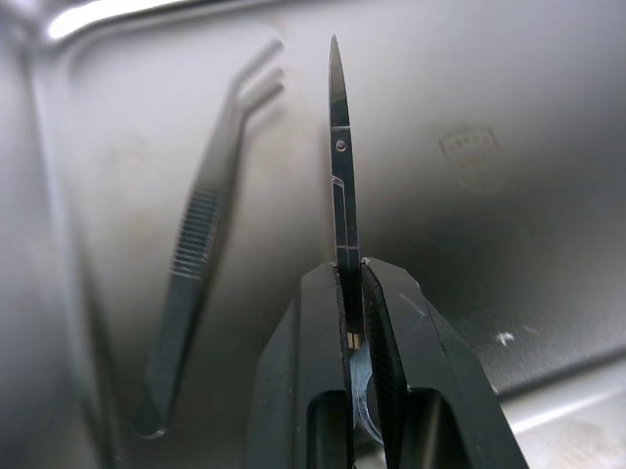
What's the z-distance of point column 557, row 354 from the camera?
11.3cm
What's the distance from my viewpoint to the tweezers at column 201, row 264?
11.8cm
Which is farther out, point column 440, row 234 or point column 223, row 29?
Point column 223, row 29
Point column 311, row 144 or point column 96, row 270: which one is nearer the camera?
Point column 96, row 270
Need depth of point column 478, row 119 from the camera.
14.3cm
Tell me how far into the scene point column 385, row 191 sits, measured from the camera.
13.0cm
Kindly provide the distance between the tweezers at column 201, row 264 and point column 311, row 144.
5.6cm
